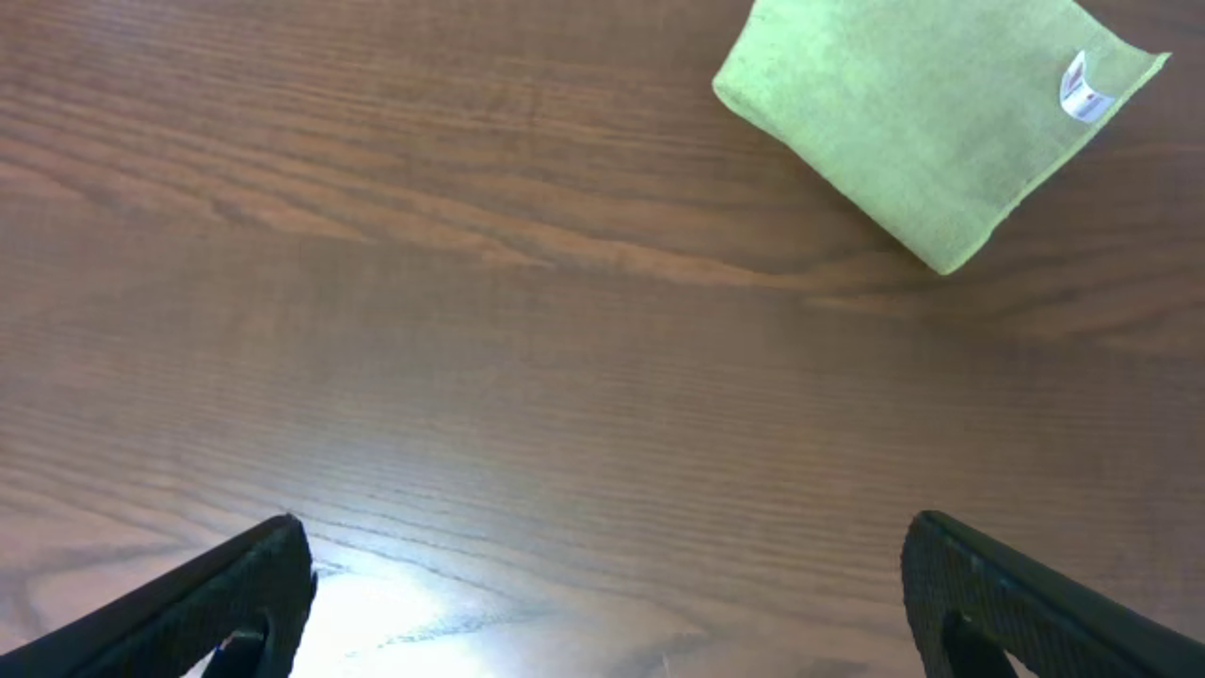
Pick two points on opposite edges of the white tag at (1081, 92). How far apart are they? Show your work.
Real span ≈ 3.2 cm
Edge pixels: (1067, 69), (1097, 117)
Apparent span = √((1097 − 1067)² + (117 − 69)²) = 57 px
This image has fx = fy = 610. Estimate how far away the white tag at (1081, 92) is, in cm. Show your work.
Depth = focal length × real span ÷ apparent span = 610 × 3.2 ÷ 57 = 34.2 cm
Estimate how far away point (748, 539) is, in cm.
31.6
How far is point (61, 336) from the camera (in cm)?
35.0
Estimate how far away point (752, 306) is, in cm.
33.6
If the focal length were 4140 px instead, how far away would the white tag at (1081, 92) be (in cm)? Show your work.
Depth = focal length × real span ÷ apparent span = 4140 × 3.2 ÷ 57 = 232.4 cm
